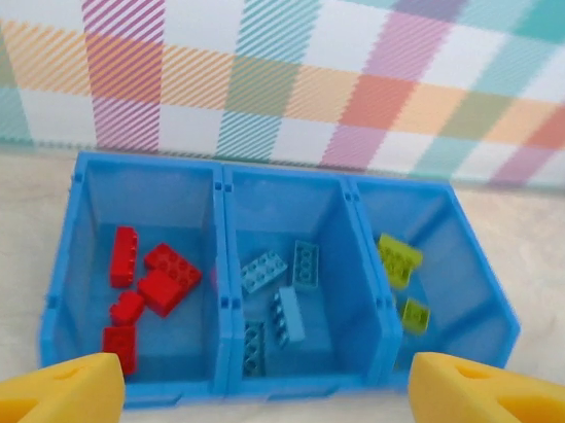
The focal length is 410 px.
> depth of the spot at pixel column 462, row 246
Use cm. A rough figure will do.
Roughly 50 cm from the viewpoint.
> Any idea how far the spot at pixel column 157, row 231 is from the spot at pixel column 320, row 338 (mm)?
Just about 240 mm.
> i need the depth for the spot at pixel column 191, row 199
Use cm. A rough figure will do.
Estimated at 48 cm.
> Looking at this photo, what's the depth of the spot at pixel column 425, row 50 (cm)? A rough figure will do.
Depth: 55 cm.
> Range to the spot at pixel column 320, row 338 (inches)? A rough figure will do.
The spot at pixel column 320, row 338 sits about 19 in away.
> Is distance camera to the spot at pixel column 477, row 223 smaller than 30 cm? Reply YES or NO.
NO
